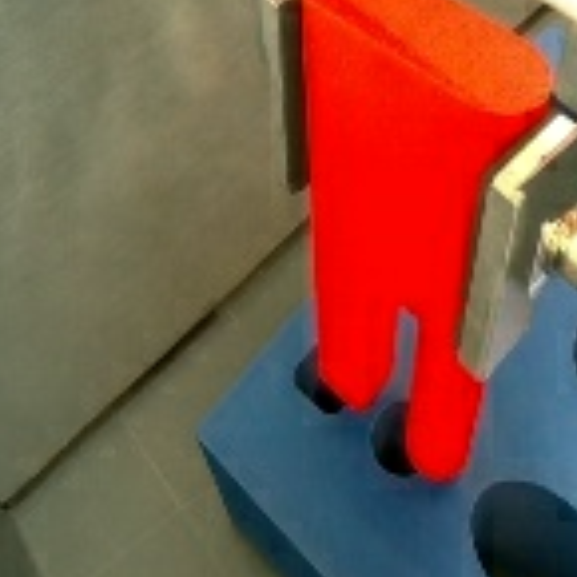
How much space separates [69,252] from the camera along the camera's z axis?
28.6 centimetres

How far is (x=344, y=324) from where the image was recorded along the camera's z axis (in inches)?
6.66

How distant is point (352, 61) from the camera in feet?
0.414

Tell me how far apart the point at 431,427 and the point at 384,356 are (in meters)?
0.021

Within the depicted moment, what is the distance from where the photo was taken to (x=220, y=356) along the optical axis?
0.299 m

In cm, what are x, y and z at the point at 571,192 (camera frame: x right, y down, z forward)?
(4.7, -1.2, 10.1)

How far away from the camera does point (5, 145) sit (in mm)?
280

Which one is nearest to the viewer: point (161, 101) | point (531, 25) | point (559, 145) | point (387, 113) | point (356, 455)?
point (559, 145)

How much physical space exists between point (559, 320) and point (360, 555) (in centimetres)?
9.6

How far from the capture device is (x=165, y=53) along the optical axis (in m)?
0.306

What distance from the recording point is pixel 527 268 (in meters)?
0.110

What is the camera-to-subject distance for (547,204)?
0.103 metres

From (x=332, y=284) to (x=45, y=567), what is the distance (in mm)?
167

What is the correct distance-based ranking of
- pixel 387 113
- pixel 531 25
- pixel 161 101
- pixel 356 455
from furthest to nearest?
pixel 531 25, pixel 161 101, pixel 356 455, pixel 387 113

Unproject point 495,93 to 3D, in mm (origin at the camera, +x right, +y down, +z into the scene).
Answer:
(36, -26, 108)

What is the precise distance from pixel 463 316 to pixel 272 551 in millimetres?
119

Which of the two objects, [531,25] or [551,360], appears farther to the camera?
[531,25]

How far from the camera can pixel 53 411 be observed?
0.278m

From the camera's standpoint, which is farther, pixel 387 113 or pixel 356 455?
pixel 356 455

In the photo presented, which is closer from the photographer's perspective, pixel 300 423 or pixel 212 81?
pixel 300 423

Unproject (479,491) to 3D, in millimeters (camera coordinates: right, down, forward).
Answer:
(59, 47, 184)

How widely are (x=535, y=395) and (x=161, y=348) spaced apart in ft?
0.561

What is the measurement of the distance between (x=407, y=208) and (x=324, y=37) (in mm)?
31
